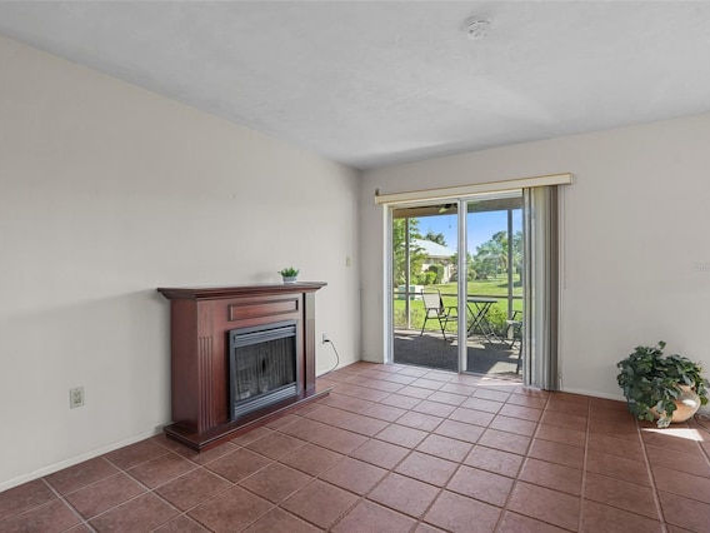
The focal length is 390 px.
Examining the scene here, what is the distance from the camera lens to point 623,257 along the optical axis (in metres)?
3.57

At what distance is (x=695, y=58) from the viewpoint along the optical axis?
2383 mm

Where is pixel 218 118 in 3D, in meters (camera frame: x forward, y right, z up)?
(3.15, -1.13, 1.22)

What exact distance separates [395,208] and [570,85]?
98.1 inches

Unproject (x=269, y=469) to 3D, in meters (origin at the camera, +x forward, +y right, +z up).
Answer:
(2.29, -0.51, -1.21)

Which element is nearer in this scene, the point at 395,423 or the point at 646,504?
the point at 646,504

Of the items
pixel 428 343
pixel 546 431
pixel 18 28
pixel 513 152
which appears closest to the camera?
pixel 18 28

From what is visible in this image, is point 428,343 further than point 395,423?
Yes

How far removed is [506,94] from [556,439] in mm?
2455

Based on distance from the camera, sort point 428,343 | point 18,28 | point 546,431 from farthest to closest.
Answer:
point 428,343 > point 546,431 > point 18,28

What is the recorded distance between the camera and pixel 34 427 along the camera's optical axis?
6.94 ft

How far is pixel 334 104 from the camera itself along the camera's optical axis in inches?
117

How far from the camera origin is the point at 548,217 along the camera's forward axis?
382 centimetres

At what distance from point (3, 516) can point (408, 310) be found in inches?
161

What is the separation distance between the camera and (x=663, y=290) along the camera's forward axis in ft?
11.2

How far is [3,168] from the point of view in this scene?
2011mm

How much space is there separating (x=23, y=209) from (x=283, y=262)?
2102 mm

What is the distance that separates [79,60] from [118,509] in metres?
2.53

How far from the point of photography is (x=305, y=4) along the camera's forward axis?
1812 millimetres

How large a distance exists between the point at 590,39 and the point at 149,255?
3.00m

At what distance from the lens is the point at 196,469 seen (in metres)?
2.27

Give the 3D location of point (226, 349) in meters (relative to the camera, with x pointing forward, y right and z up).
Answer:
(2.80, -0.94, -0.61)

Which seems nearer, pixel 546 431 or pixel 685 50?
pixel 685 50
